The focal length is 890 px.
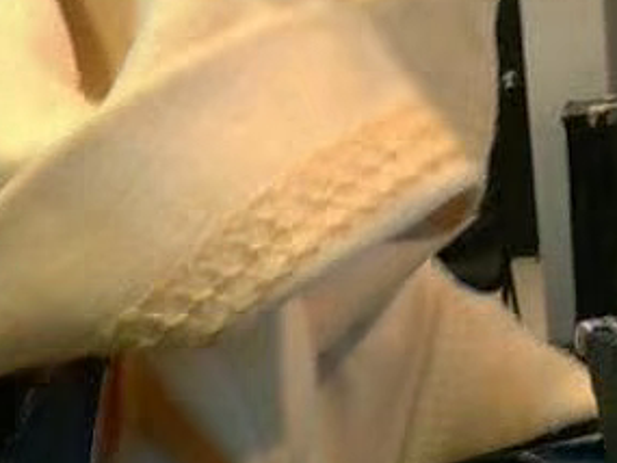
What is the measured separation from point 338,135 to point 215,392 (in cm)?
3.1

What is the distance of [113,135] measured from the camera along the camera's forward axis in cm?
7.2

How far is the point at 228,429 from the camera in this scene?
96 mm

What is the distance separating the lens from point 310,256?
70mm

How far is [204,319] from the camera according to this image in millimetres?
70

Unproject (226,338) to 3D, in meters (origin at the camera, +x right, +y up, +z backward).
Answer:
(-0.007, -0.009, -0.074)

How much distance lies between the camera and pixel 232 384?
0.088 meters

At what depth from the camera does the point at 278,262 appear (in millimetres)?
69

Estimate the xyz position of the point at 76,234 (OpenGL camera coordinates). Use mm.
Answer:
(-19, 0, -72)

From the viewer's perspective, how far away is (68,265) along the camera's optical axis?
0.073 metres

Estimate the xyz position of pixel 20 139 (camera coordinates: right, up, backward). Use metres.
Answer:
(-0.027, 0.009, -0.083)

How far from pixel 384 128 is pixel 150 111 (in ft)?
0.065

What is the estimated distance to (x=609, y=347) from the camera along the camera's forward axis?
10.0 cm

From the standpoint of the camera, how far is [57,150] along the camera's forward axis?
7.4 centimetres
